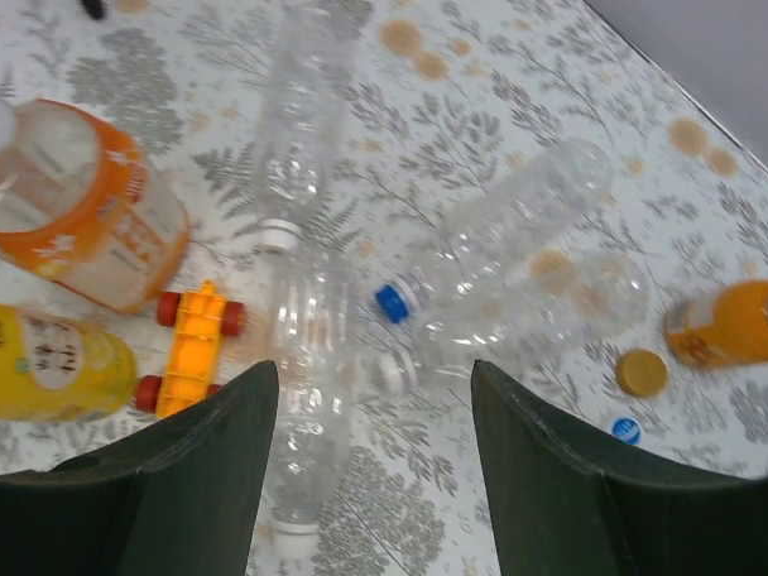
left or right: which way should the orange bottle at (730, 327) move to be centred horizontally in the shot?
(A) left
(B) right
A
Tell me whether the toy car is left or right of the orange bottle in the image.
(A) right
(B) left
B
